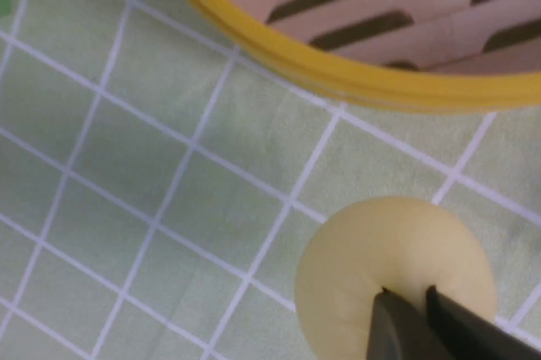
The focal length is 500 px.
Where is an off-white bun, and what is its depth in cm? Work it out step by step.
Pixel: (392, 243)
Endpoints: (305, 336), (470, 231)
Size in pixels = √((470 − 305)² + (336 − 231)²) = 196 px
Actual size ≈ 4.5 cm
Depth = focal length × actual size ÷ size in pixels = 500 × 4.5 ÷ 196 = 11.5 cm
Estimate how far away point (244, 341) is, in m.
0.226
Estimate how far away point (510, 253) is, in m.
0.190
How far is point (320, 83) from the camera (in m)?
0.139
